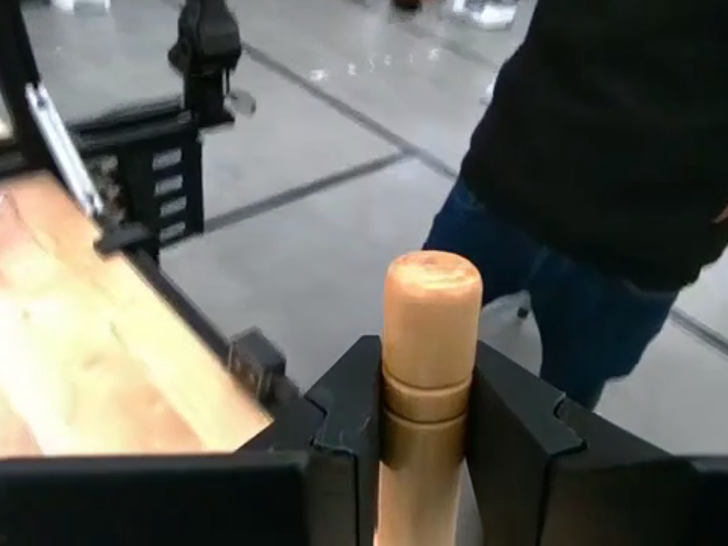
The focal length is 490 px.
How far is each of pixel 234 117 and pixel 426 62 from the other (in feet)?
11.064

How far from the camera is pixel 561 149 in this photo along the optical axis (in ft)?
2.015

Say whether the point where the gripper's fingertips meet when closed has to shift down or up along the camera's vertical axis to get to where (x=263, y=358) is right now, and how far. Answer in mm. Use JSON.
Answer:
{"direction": "down", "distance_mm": 51}

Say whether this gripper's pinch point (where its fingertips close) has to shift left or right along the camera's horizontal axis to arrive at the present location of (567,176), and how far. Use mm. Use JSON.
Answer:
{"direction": "right", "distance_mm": 250}

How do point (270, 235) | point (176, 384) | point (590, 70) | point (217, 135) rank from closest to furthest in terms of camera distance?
1. point (176, 384)
2. point (590, 70)
3. point (270, 235)
4. point (217, 135)

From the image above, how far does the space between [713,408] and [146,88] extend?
2.963 m

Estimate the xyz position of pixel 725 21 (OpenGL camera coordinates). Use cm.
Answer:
(35.2, 24.4, -46.6)

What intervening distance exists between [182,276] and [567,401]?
5.751 feet

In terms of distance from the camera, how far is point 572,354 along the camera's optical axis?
0.783m

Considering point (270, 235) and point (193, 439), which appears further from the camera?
point (270, 235)

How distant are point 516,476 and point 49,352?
1.595 feet

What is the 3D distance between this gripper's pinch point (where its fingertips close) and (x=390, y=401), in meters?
0.022

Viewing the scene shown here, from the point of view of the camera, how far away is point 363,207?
2.191 m

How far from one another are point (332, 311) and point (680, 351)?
4.385ft

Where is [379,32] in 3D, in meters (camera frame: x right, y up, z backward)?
(0.135, 2.023, -4.132)

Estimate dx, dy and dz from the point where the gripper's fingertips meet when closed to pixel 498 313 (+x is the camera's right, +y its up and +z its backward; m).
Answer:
(0.481, -0.128, -1.684)

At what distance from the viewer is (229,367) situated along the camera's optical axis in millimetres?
446

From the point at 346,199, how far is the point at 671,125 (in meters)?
1.751

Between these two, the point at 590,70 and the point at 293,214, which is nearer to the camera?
the point at 590,70

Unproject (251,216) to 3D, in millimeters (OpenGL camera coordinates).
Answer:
(-457, 230, -2004)

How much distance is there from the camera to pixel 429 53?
3962mm

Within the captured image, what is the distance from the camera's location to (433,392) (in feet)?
0.279

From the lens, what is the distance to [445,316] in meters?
0.080

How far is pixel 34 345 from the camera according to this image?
0.446m

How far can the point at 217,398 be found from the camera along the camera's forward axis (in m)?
0.439

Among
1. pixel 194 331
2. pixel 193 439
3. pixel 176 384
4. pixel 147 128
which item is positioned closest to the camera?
pixel 193 439

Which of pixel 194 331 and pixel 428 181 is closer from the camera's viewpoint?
pixel 194 331
